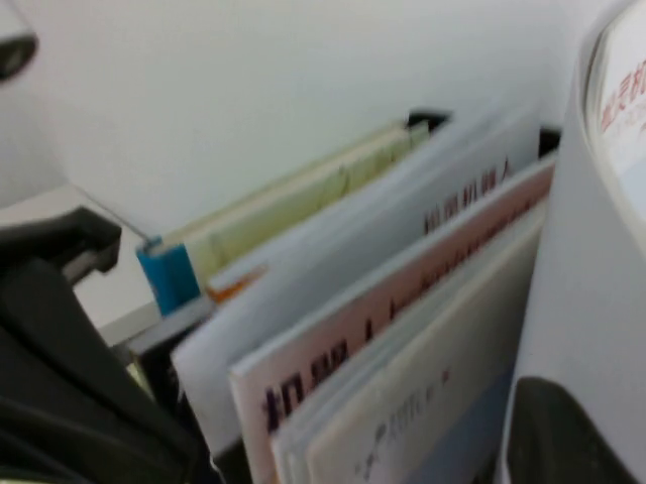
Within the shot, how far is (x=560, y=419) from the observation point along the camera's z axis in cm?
9.4

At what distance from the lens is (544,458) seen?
88 mm

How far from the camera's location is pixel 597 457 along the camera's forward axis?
8.4cm

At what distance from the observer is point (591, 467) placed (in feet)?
0.270

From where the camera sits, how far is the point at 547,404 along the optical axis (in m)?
0.099

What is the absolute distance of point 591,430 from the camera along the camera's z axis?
9.2 centimetres

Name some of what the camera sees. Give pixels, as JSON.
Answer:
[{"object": "grey cover", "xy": [596, 251]}]

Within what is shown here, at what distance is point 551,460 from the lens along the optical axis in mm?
86
